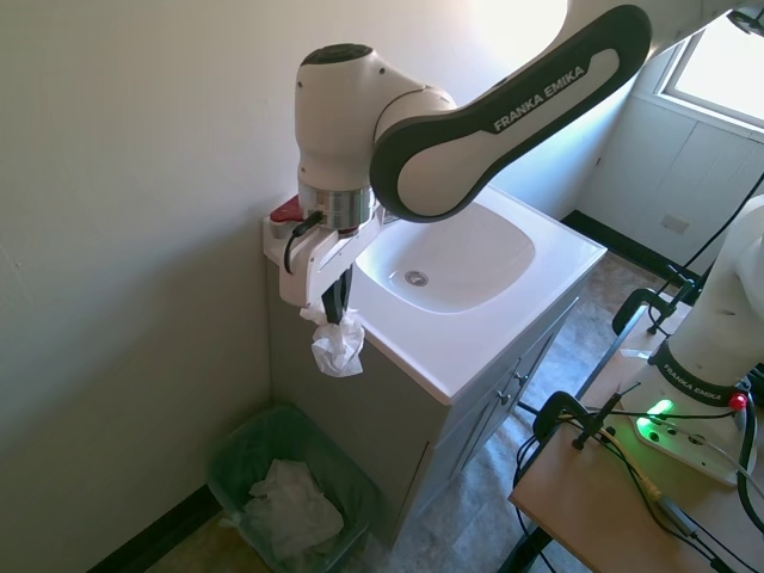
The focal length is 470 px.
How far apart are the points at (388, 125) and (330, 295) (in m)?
0.257
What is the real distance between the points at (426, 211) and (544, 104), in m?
0.131
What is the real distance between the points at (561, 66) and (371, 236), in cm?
32.9
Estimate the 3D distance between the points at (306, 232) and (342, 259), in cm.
8.5
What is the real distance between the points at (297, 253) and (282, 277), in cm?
3.7
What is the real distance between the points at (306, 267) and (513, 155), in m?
0.237
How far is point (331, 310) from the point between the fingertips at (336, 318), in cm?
2.3
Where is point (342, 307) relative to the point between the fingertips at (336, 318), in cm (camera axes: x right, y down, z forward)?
1.0, -1.6, -2.2
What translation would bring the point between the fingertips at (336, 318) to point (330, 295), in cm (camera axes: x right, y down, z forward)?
-0.4, -3.3, -4.4
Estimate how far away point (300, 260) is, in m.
0.501
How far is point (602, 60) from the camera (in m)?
0.379
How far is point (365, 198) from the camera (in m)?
0.523
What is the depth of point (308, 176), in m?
0.503
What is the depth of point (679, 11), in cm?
39.2
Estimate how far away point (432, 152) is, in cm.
39.4
